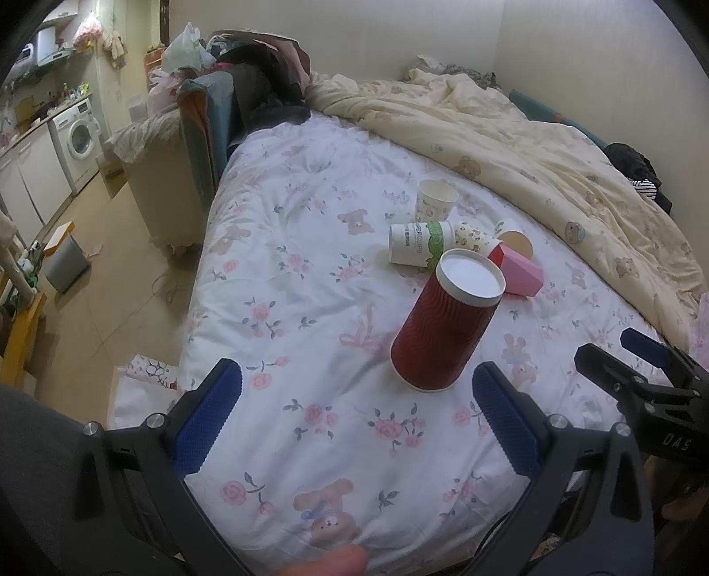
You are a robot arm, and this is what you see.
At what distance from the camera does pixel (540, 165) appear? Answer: 61.1 cm
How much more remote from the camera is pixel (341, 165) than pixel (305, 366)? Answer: 29.1 cm
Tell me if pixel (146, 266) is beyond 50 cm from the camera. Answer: yep
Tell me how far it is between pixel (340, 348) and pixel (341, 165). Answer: 42.2 cm
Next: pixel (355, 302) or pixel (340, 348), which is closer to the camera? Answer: pixel (340, 348)
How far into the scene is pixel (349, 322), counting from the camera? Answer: 30.9 cm
